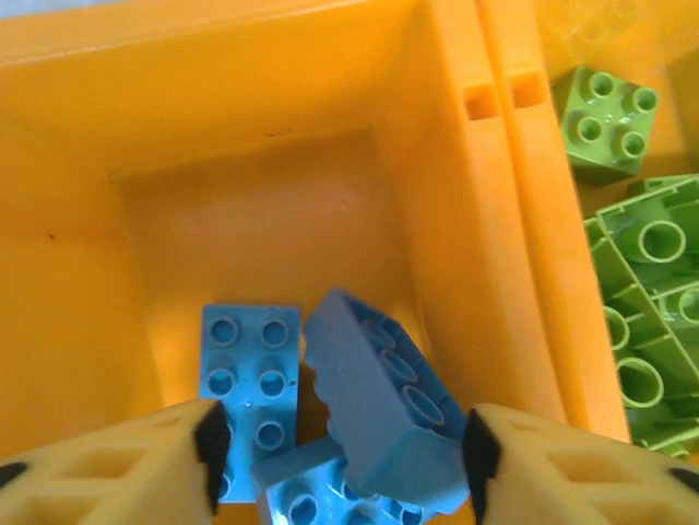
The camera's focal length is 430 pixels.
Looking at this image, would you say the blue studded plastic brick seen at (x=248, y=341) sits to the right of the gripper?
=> no
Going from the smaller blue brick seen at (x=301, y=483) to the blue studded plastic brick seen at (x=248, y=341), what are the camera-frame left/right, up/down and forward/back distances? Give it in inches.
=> left by 0.7in, up by 1.4in, forward by 0.8in
